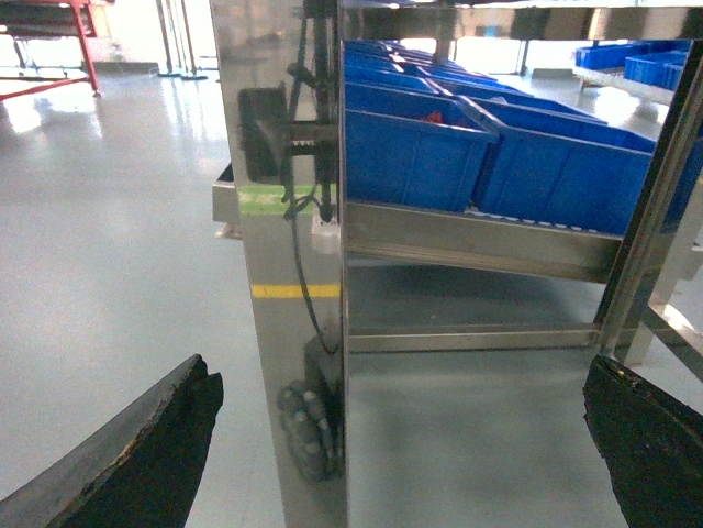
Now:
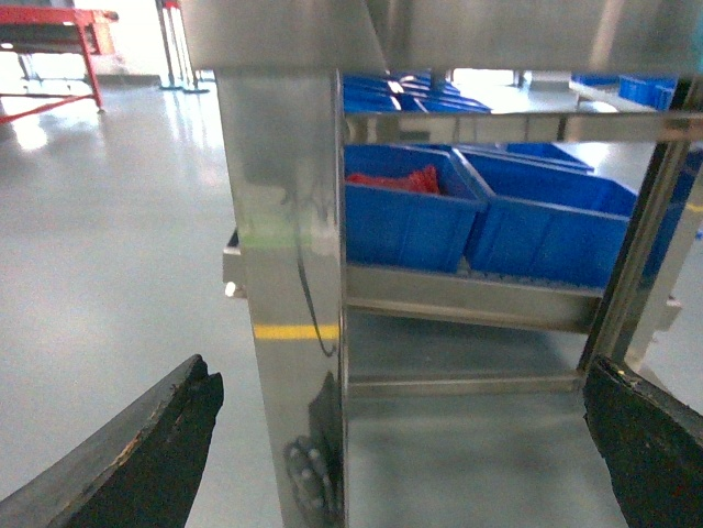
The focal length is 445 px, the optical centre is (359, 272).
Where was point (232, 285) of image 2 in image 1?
[224, 226]
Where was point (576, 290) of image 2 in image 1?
[594, 234]
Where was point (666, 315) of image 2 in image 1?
[690, 262]
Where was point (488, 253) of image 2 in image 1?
[499, 193]
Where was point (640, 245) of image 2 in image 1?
[667, 174]
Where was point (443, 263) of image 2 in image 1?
[451, 203]
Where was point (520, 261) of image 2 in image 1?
[533, 202]
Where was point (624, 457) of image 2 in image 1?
on the gripper
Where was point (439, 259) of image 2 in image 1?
[447, 198]
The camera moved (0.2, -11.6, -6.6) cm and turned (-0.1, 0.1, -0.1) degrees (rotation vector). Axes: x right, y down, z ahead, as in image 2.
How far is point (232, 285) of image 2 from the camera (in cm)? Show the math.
In image 1: (224, 226)
Lens distortion: small
Without the rotation = (224, 226) rotated by (0.1, -0.1, 0.1) degrees = (223, 225)
Disparity in y = 225 − 285 = -60 px
Pixels from centre = 225 − 272 = -47 px
Depth = (focal length × move down − pixels from centre × move ahead) ÷ disparity = (445 × (-11.6) − (-47) × (-6.6)) ÷ (-60) = (-5162 − 310.2) ÷ (-60) = -5472.2 ÷ (-60) = 91.2 cm
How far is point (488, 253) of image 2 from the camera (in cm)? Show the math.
In image 1: (499, 193)
Lens distortion: small
Without the rotation = (499, 193) rotated by (0.1, -0.1, 0.1) degrees = (498, 192)
Disparity in y = 192 − 253 = -61 px
Pixels from centre = 192 − 272 = -80 px
Depth = (focal length × move down − pixels from centre × move ahead) ÷ disparity = (445 × (-11.6) − (-80) × (-6.6)) ÷ (-61) = (-5162 − 528) ÷ (-61) = -5690 ÷ (-61) = 93.3 cm
